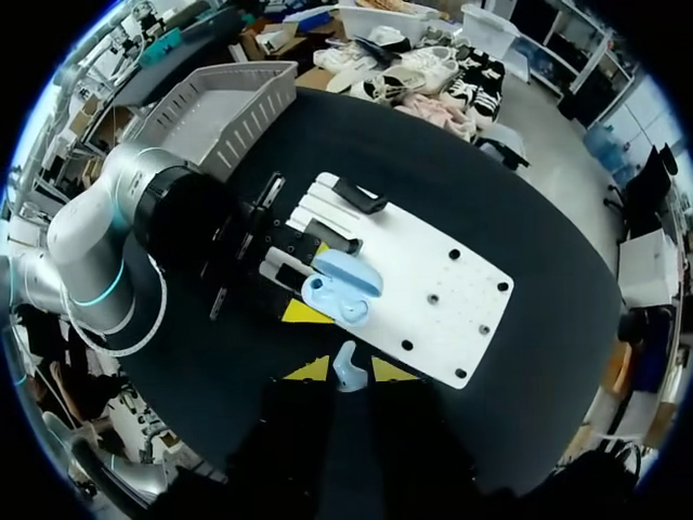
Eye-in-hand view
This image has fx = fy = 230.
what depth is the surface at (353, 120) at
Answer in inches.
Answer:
12.1
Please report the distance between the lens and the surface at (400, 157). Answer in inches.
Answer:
11.5
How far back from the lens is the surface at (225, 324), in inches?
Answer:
10.6
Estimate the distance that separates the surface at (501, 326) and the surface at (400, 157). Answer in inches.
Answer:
10.7
